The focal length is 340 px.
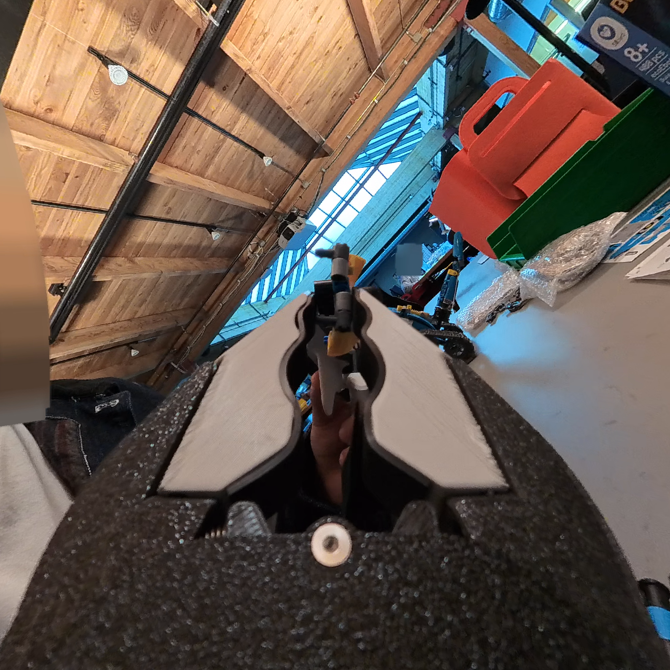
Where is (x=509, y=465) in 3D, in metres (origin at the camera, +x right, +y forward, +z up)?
(0.034, 0.067, -0.026)

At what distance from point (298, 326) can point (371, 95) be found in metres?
5.98

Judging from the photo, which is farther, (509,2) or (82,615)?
(509,2)

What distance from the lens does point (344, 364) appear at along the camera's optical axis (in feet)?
0.90

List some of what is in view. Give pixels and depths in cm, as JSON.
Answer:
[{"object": "orange case", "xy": [513, 159], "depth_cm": 67.7}, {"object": "built model", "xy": [439, 317], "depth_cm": 57.9}]

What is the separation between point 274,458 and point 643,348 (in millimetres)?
283

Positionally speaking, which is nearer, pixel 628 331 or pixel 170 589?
pixel 170 589

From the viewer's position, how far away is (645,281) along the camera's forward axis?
0.30m

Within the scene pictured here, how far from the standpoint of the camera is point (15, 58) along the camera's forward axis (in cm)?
199.3

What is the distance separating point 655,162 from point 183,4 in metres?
2.98

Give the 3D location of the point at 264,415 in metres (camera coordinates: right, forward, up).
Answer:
(-0.016, 0.078, -0.019)

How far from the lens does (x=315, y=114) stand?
465.1cm

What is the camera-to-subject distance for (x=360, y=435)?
251 mm

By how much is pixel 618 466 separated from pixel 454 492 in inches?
7.04

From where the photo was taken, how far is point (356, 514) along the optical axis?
224 millimetres

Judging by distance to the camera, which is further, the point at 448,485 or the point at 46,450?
the point at 46,450

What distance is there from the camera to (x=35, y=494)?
0.29m

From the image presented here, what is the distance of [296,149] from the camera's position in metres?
4.92
